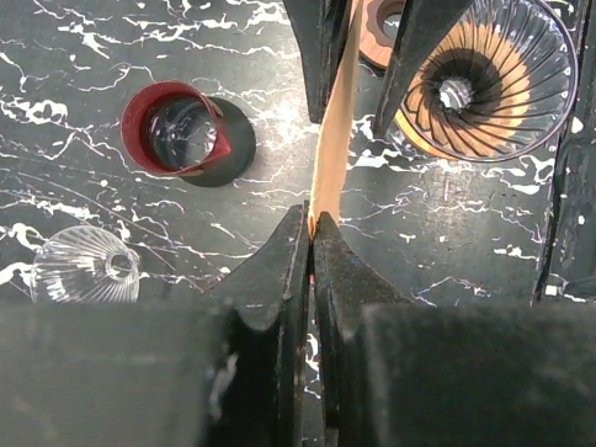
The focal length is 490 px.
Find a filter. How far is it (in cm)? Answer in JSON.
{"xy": [491, 94], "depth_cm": 34.1}
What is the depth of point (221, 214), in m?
0.488
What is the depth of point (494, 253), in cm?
47.7
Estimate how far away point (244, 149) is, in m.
0.472
